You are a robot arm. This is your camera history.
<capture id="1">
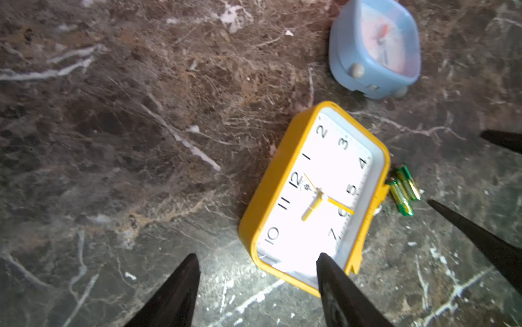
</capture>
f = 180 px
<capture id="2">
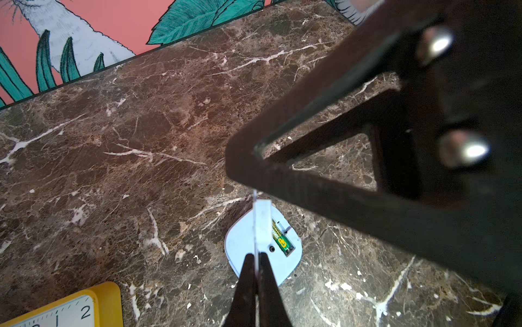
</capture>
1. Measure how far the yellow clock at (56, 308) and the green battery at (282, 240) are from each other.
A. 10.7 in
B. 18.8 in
A
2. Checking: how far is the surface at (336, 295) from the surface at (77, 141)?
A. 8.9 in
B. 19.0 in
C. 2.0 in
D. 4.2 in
B
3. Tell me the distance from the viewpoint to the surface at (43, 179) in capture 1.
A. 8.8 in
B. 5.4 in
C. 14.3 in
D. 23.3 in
B
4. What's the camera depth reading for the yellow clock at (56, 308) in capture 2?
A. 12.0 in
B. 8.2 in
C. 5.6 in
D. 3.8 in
B
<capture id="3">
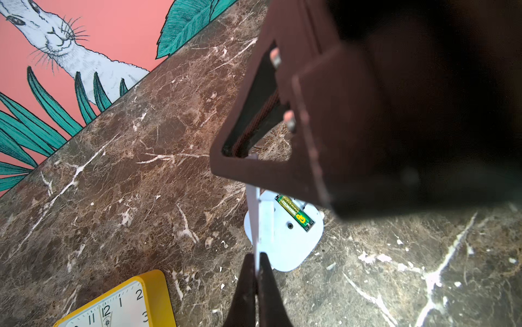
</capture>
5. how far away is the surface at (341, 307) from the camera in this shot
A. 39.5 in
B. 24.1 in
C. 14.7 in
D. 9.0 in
D
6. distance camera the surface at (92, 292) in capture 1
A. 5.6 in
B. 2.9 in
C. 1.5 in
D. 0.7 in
A
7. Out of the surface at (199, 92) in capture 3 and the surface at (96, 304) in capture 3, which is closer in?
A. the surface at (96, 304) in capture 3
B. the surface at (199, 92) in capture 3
A
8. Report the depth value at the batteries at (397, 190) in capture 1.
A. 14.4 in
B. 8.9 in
B
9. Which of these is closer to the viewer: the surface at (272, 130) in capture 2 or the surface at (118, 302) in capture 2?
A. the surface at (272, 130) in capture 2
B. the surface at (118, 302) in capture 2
A
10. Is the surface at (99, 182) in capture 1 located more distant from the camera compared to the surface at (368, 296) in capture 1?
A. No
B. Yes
A
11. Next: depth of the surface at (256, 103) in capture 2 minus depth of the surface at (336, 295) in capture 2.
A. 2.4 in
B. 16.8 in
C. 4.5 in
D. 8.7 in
C
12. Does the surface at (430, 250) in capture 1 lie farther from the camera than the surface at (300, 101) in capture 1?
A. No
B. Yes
B
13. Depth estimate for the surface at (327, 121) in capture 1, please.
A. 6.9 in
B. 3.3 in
A
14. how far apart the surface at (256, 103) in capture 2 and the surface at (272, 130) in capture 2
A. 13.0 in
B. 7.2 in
A
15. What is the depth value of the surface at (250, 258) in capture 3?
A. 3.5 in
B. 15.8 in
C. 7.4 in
A
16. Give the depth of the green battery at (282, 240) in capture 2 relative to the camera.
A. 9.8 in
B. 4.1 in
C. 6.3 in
A
